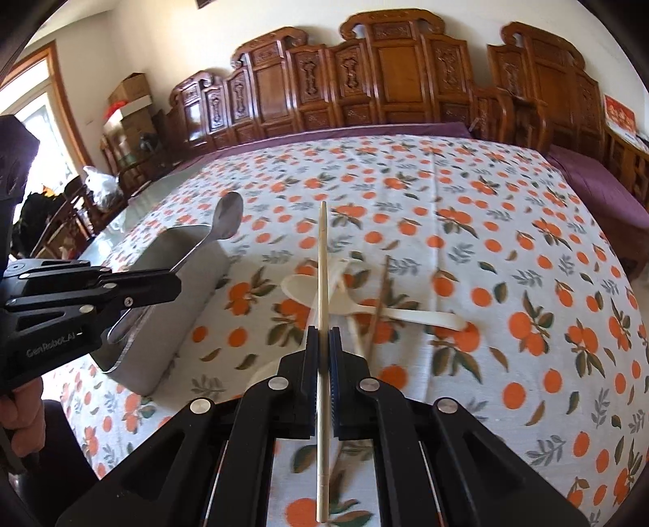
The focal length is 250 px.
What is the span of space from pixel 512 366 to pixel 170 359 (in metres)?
0.31

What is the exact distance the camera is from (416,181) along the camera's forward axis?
34.8cm

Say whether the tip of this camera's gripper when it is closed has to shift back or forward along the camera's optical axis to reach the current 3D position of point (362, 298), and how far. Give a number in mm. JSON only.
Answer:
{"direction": "forward", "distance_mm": 91}

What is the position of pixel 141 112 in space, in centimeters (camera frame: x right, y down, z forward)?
(-146.2, -129.9, 128.0)

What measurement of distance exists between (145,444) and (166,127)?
90.82 inches

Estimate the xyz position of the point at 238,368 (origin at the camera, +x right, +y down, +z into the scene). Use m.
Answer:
(-0.073, 0.081, 0.195)

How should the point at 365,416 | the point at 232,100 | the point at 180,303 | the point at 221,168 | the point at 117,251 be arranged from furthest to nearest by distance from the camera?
1. the point at 232,100
2. the point at 221,168
3. the point at 117,251
4. the point at 180,303
5. the point at 365,416

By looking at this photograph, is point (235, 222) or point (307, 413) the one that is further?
point (235, 222)

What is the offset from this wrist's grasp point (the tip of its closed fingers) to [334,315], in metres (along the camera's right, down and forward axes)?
(0.009, -0.001, 0.084)

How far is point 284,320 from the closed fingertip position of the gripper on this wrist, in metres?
0.10

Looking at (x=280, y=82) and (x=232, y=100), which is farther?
(x=232, y=100)

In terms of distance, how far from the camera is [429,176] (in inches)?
13.95

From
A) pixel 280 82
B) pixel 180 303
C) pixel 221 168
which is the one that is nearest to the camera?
pixel 180 303

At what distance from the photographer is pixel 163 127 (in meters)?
1.51

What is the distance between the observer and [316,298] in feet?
0.75

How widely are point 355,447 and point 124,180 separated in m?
2.04

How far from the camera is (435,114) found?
2.959 feet

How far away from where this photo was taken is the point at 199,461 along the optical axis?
0.05 meters

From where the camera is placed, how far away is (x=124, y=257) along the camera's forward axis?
420 mm

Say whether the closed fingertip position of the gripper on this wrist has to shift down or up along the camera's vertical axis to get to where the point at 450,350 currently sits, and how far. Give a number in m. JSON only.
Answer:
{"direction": "down", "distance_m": 0.022}

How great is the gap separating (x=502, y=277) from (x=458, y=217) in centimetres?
10.3

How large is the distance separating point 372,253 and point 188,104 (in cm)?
193.6

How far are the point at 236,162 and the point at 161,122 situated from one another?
5.544ft

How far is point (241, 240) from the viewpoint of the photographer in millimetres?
332

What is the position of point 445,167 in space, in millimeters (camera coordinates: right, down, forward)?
(212, -185, 370)

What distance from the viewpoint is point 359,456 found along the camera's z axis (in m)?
0.13

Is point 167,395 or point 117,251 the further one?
point 117,251
